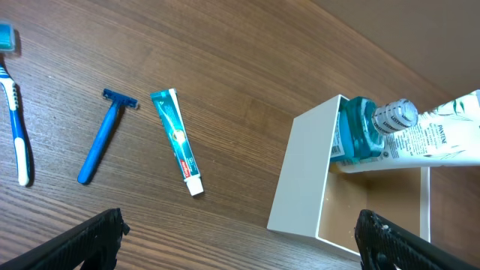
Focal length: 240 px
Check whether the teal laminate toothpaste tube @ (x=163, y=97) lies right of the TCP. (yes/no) No.
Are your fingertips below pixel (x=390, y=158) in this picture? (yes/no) Yes.
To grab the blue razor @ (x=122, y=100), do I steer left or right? Left.
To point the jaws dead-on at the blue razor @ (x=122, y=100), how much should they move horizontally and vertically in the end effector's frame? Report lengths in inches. Left 5.7 inches; down 0.8 inches.
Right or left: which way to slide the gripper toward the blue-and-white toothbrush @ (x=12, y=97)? Left.
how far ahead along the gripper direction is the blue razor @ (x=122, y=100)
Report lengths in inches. 8.4 inches.
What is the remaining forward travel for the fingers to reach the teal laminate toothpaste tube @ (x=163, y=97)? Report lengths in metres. 0.237 metres.
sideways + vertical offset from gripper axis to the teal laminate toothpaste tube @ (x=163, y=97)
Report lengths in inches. Left 4.0 inches; down 0.9 inches.
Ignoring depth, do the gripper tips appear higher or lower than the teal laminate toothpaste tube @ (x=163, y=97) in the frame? Lower.
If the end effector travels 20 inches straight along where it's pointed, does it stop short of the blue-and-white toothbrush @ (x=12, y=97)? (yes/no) No.
